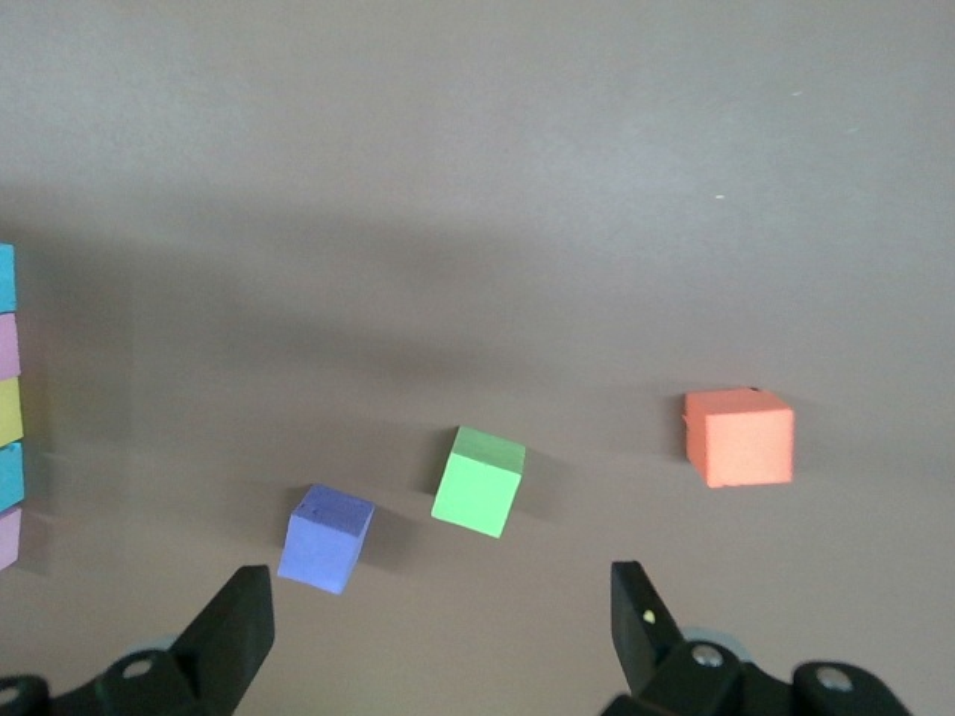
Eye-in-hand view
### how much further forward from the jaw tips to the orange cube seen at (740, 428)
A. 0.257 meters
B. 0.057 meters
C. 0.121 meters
A. 0.257 meters

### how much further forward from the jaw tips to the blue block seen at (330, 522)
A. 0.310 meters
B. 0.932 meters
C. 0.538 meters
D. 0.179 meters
A. 0.310 meters

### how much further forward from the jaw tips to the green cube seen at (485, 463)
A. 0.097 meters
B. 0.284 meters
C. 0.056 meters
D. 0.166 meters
B. 0.284 meters

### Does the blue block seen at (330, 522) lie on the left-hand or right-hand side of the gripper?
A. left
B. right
A. left

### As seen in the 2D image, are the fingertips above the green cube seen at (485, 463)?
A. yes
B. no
B. no

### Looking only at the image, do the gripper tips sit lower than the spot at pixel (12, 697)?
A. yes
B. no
B. no

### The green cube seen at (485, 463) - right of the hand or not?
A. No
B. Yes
B. Yes

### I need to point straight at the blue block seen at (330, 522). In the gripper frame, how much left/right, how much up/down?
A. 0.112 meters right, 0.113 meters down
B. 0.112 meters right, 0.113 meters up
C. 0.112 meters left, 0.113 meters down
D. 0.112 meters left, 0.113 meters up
C. 0.112 meters left, 0.113 meters down

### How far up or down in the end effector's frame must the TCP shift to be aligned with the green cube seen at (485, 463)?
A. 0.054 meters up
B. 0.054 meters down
B. 0.054 meters down

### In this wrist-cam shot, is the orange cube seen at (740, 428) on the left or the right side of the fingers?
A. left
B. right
B. right

